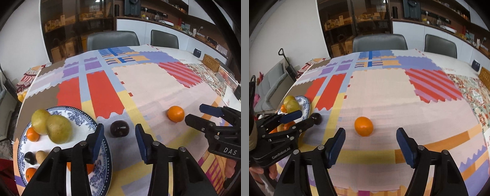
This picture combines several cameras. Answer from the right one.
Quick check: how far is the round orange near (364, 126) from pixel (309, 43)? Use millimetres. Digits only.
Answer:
1795
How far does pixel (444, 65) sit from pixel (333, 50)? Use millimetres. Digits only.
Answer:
1281
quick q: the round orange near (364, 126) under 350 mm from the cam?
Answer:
Yes
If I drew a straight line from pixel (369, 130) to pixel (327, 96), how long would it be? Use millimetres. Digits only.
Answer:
178
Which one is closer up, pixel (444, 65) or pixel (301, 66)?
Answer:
pixel (444, 65)
